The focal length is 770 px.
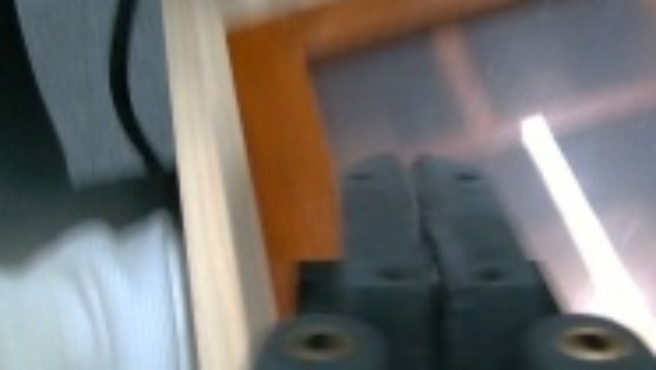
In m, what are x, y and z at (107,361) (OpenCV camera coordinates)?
(-0.090, 0.073, 0.318)

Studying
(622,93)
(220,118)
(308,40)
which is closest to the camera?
(622,93)

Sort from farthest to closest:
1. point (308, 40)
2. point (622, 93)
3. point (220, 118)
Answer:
1. point (220, 118)
2. point (308, 40)
3. point (622, 93)

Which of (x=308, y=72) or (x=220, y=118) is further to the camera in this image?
(x=220, y=118)

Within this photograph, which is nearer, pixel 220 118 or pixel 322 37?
pixel 322 37

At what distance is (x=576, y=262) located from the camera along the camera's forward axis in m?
0.182

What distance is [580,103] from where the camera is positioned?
8.12 inches

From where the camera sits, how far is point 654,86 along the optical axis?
20.4 centimetres

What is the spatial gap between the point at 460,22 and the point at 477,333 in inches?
6.54

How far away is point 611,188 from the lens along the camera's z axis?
7.50 inches

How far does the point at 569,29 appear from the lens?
0.221 m

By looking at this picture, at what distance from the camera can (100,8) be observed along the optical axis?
1.483m

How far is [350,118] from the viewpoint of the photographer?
0.218m

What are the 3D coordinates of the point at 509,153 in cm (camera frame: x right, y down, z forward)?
(4.8, -0.8, 20.2)

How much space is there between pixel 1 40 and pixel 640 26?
35.5 cm

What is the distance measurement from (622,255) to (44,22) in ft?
4.887

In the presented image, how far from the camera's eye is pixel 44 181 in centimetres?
53.1

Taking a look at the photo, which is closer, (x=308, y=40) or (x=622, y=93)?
(x=622, y=93)

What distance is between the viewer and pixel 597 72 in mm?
211

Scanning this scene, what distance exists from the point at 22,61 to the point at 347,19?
297mm

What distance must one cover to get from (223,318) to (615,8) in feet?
0.510

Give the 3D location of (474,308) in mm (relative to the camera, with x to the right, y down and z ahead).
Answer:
(15, 13, 79)

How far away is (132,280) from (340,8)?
0.567 feet
